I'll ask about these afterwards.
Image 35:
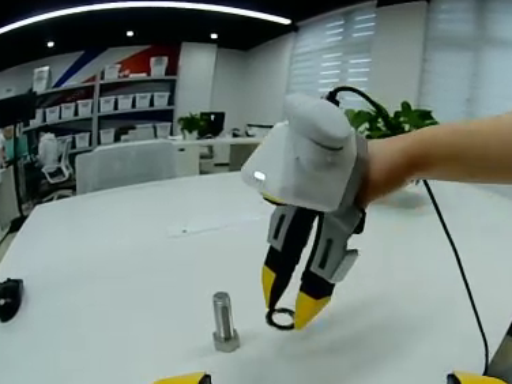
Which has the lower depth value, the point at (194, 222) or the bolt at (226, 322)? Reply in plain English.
Looking at the point at (194, 222) and the bolt at (226, 322), the camera sits closer to the bolt at (226, 322).
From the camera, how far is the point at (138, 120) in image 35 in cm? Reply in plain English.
Along the camera's viewing axis, the point at (138, 120) in image 35 is 487.9 centimetres out.
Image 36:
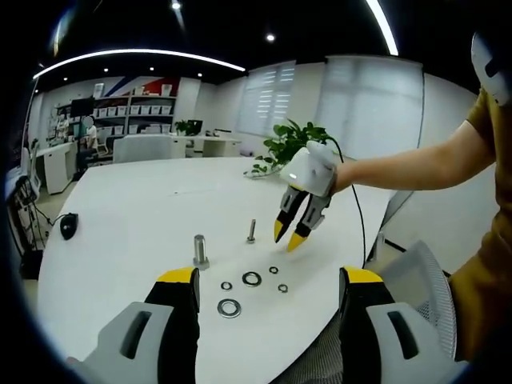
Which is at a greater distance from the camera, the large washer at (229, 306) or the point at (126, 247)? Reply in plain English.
In this photo, of the large washer at (229, 306) and the point at (126, 247), the more distant one is the point at (126, 247).
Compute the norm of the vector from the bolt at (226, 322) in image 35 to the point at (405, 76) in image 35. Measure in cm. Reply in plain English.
The straight-line distance between the bolt at (226, 322) in image 35 and the point at (405, 76) in image 35 is 304.7 centimetres.
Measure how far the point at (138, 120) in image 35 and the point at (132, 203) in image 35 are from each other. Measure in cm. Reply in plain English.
distance from the point at (138, 120) in image 35 to the point at (132, 203) in image 35 is roughly 461.9 centimetres
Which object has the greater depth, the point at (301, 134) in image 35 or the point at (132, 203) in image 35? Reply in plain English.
Seen from the camera, of the point at (301, 134) in image 35 and the point at (132, 203) in image 35 the further one is the point at (132, 203) in image 35.
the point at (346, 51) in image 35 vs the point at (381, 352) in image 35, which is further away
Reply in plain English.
Of the point at (346, 51) in image 35 and the point at (381, 352) in image 35, the more distant from the viewpoint is the point at (346, 51) in image 35.
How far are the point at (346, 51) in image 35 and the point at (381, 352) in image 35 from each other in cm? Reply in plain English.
A straight line from the point at (346, 51) in image 35 to the point at (381, 352) in image 35 would be 382.0 centimetres long.
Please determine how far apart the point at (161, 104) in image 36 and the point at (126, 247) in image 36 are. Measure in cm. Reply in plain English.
Going straight from the point at (161, 104) in image 36 to the point at (126, 247) in image 36 covers 534.6 centimetres.
